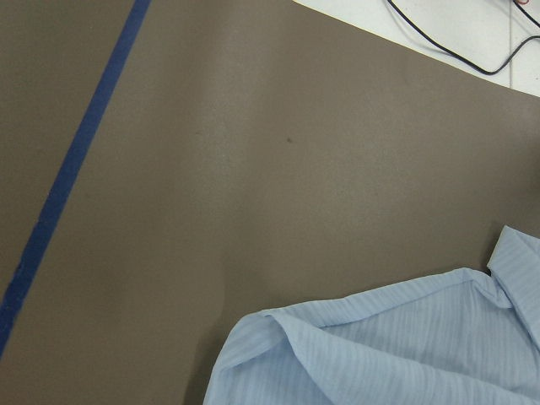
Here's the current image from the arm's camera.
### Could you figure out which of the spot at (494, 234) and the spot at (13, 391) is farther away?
The spot at (494, 234).

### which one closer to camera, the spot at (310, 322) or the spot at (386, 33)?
The spot at (310, 322).

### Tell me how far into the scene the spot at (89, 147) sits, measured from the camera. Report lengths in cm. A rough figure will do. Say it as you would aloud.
Twenty-three centimetres.

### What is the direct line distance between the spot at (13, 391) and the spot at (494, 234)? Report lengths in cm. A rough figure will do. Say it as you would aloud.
Thirty-two centimetres.

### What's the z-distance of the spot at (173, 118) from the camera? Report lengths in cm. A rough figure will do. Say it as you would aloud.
Twenty-five centimetres.

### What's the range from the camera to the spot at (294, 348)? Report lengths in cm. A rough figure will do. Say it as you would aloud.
Twenty-two centimetres.

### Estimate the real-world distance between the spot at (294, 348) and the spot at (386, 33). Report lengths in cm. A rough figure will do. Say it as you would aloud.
Thirty-nine centimetres.

